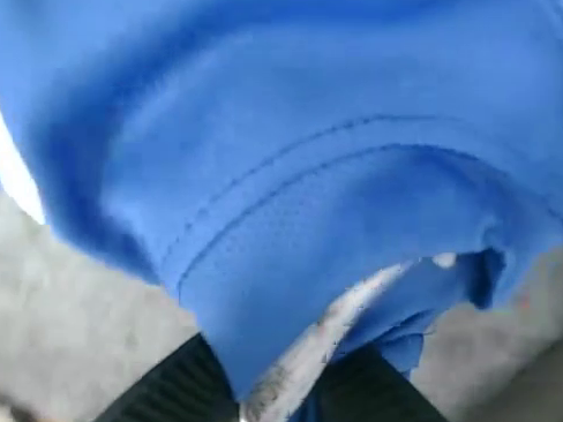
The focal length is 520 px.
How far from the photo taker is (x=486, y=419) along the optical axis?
0.444 ft

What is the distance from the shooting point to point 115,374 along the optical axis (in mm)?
177

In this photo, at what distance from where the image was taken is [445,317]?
133mm

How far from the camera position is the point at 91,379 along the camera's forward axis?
18.1 centimetres

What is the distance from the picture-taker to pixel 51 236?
0.15 metres

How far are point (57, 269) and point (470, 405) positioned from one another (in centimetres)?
12.6

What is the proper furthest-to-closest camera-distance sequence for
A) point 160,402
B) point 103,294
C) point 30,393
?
point 30,393
point 103,294
point 160,402

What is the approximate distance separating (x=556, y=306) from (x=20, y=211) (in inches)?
5.59

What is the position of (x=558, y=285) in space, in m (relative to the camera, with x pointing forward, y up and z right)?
(0.121, -0.018, 0.067)

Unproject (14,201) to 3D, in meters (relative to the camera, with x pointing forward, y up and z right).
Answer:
(0.145, 0.002, -0.071)

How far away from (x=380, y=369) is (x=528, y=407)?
0.05 meters

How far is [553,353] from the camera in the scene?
121 mm

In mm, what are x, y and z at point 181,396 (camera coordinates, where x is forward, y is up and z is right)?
(95, -34, -18)

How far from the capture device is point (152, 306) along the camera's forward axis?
156 mm

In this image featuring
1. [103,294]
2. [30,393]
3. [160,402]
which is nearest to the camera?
[160,402]

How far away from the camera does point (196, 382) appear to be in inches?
3.92

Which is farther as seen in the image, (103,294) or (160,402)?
(103,294)

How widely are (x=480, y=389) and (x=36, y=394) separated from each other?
15.3 centimetres

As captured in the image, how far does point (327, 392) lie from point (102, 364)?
0.348ft

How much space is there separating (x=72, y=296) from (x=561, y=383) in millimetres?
137

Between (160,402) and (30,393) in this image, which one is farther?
(30,393)

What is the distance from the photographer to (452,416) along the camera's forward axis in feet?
0.49
